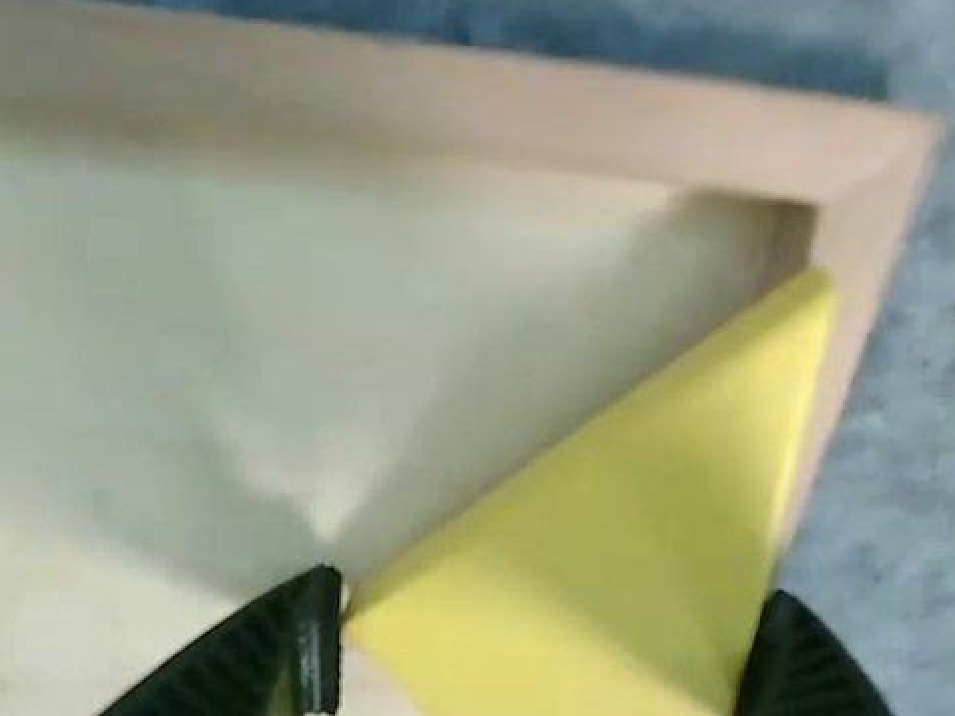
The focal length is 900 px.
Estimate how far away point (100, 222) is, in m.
0.097
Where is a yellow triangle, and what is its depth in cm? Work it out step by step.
Position in the image: (615, 589)
Edges: (457, 517), (765, 599)
Size in the image = √((765 − 457)² + (599 − 517)²) = 319 px
Actual size ≈ 3.7 cm
Depth = focal length × actual size ÷ size in the image = 900 × 3.7 ÷ 319 = 10.4 cm
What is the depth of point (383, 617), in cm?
10.8
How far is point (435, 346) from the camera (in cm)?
10.2
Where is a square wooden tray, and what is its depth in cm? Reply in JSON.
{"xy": [337, 68], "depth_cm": 8.3}
